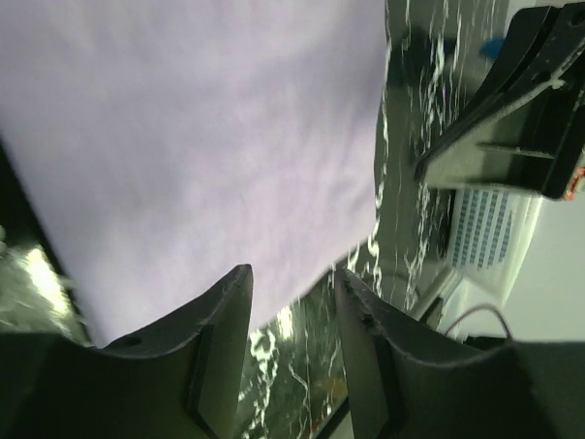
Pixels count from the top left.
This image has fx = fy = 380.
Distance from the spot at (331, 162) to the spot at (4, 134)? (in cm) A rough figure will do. It comes to 20 cm.
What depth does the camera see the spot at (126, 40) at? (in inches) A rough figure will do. Roughly 6 in from the viewpoint.
